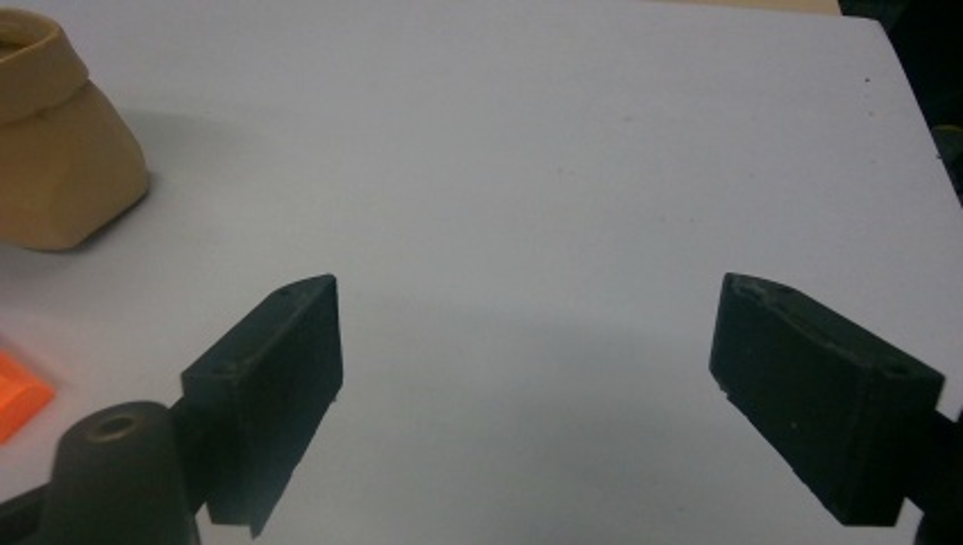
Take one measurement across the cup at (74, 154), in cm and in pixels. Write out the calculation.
Real size ≈ 8.2 cm
Endpoints: (74, 48), (74, 246)
Size in the image = 246 − 48 = 198 px
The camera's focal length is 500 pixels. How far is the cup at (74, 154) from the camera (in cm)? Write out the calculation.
Distance = focal length × real size / size in the image = 500 × 8.2 / 198 = 20.7 cm
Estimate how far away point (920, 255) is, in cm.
19.1
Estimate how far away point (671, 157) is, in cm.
23.1
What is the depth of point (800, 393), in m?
0.08
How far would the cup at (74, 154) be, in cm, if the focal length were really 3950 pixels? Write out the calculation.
Distance = focal length × real size / size in the image = 3950 × 8.2 / 198 = 163.6 cm
